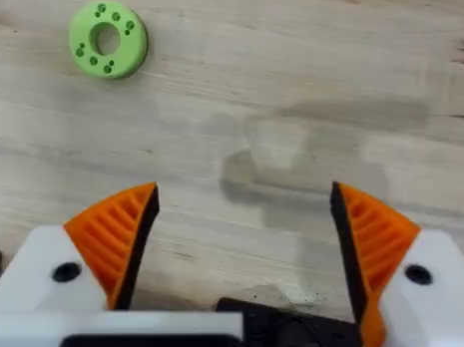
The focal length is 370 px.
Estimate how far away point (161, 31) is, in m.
0.440
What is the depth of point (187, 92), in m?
0.447
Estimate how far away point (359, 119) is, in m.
0.437
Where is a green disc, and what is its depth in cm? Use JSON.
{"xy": [101, 13], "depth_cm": 42.5}
